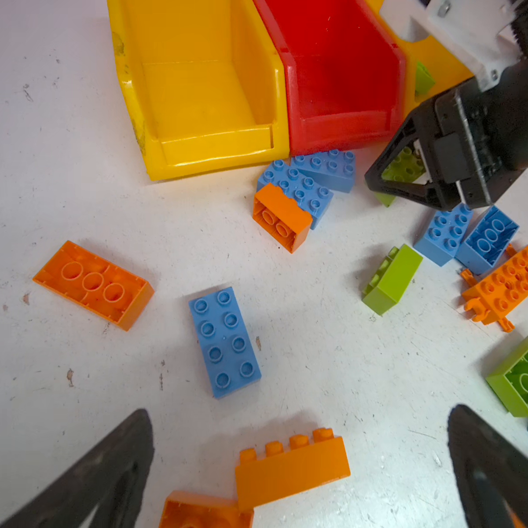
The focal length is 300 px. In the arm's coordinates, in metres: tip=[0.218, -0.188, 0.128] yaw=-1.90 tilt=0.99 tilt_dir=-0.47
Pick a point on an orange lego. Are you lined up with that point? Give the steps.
Orange lego: at (80, 276)
Going straight down, the gripper lands at: (258, 431)
Error right in the image ≈ -0.127 m
Error up in the image ≈ 0.086 m
Image right, in the arm's axes = (cos(yaw), sin(yaw)) = (cos(-1.90), sin(-1.90)) = (-0.323, -0.946)
Image up, in the arm's axes = (-sin(yaw), cos(yaw)) = (0.946, -0.323)
Move = error right * image right + error up * image up = -0.127 * (-0.323, -0.946) + 0.086 * (0.946, -0.323) = (0.122, 0.092) m
Goal = tip + move = (0.218, -0.188) + (0.122, 0.092) = (0.340, -0.096) m
Distance to move = sqrt(0.122^2 + 0.092^2) = 0.153 m
Lined up (within 0.02 m)? 0.153 >= 0.02, so no
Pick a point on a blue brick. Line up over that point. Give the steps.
Blue brick: at (232, 369)
Going straight down, the gripper lands at: (258, 431)
Error right in the image ≈ -0.020 m
Error up in the image ≈ 0.032 m
Image right, in the arm's axes = (cos(yaw), sin(yaw)) = (cos(-1.90), sin(-1.90)) = (-0.323, -0.946)
Image up, in the arm's axes = (-sin(yaw), cos(yaw)) = (0.946, -0.323)
Move = error right * image right + error up * image up = -0.020 * (-0.323, -0.946) + 0.032 * (0.946, -0.323) = (0.037, 0.009) m
Goal = tip + move = (0.218, -0.188) + (0.037, 0.009) = (0.255, -0.179) m
Distance to move = sqrt(0.037^2 + 0.009^2) = 0.038 m
Lined up before moving (within 0.02 m)? 0.038 >= 0.02, so no
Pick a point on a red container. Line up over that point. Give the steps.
Red container: at (341, 56)
Going straight down, the gripper lands at: (258, 431)
Error right in the image ≈ 0.075 m
Error up in the image ≈ 0.365 m
Image right, in the arm's axes = (cos(yaw), sin(yaw)) = (cos(-1.90), sin(-1.90)) = (-0.323, -0.946)
Image up, in the arm's axes = (-sin(yaw), cos(yaw)) = (0.946, -0.323)
Move = error right * image right + error up * image up = 0.075 * (-0.323, -0.946) + 0.365 * (0.946, -0.323) = (0.321, -0.189) m
Goal = tip + move = (0.218, -0.188) + (0.321, -0.189) = (0.539, -0.377) m
Distance to move = sqrt(0.321^2 + (-0.189)^2) = 0.373 m
Lined up before moving (within 0.02 m)? 0.373 >= 0.02, so no
